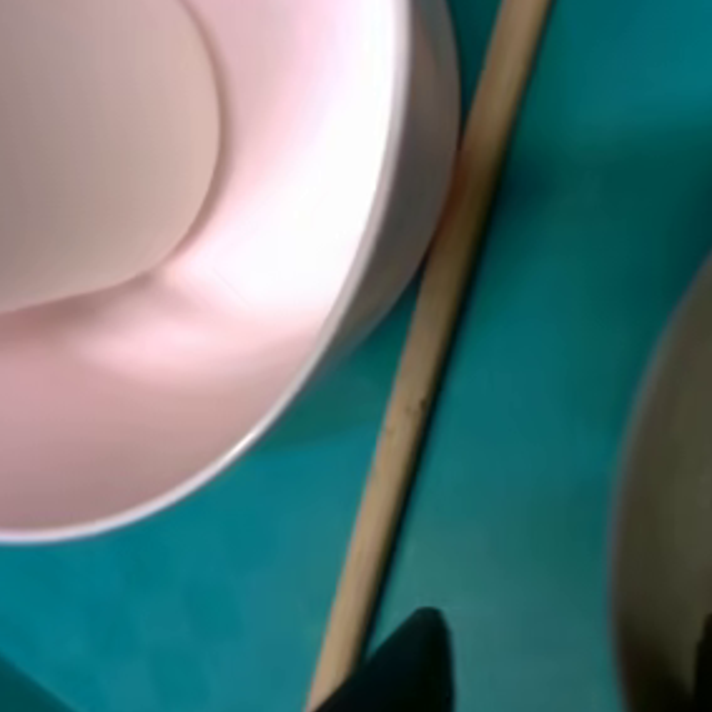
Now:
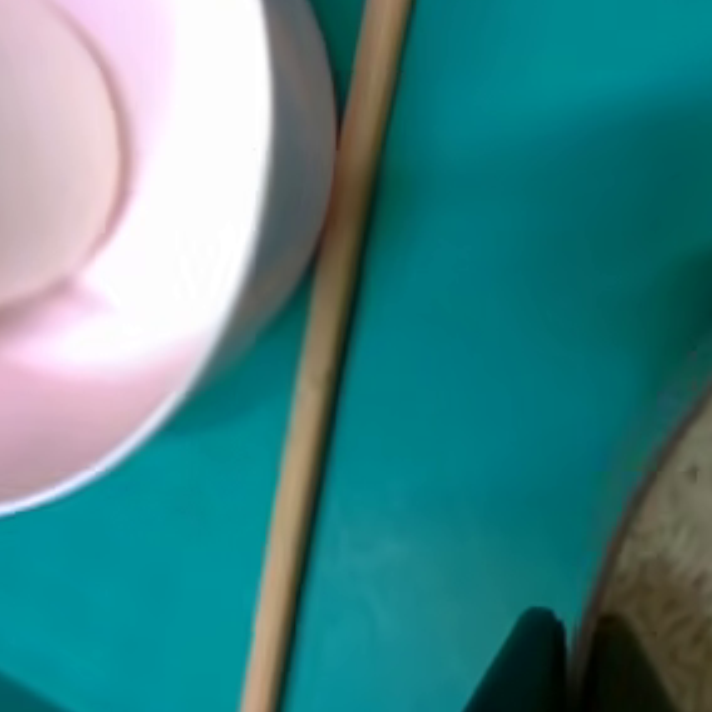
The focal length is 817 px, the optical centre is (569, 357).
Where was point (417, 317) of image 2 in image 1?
[527, 346]
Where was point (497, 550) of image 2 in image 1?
[593, 616]
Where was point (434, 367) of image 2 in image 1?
[542, 404]
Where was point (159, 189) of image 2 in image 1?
[259, 184]
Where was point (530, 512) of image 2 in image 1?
hidden
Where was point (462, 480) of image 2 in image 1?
[561, 533]
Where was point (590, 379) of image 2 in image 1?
out of view
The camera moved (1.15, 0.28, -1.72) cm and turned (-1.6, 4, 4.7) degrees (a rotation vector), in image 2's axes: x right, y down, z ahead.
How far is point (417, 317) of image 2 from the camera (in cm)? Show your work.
In image 1: (527, 346)
Lens distortion: small
Corrected for the turn = (527, 346) rotated by (1.6, -4, -4.7) degrees = (468, 329)
Parallax in x = 468 - 417 = 51 px
Pixels from centre = 468 - 569 = -101 px
Depth = (focal length × move right - pixels from centre × move ahead) / parallax = (817 × 1.15 - (-101) × (-1.72)) / 51 = (939.55 - 173.72) / 51 = 765.83 / 51 = 15.0 cm
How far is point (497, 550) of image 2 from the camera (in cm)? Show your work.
In image 1: (593, 616)
Lens distortion: small
Corrected for the turn = (593, 616) rotated by (1.6, -4, -4.7) degrees = (556, 591)
Parallax in x = 556 - 497 = 59 px
Pixels from centre = 556 - 569 = -13 px
Depth = (focal length × move right - pixels from centre × move ahead) / parallax = (817 × 1.15 - (-13) × (-1.72)) / 59 = (939.55 - 22.36) / 59 = 917.19 / 59 = 15.5 cm
